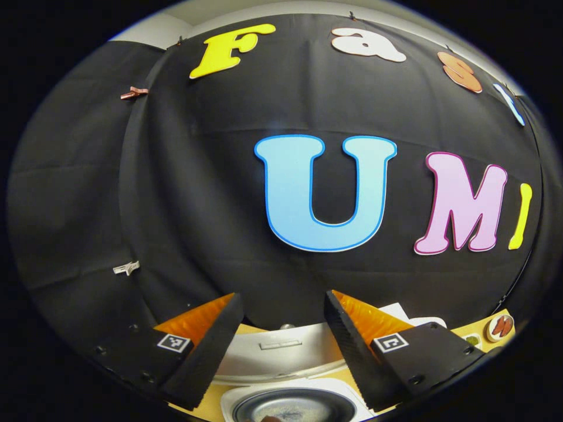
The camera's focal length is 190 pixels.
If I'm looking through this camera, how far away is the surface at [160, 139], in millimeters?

Looks like 449 mm.

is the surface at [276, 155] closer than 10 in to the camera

No.

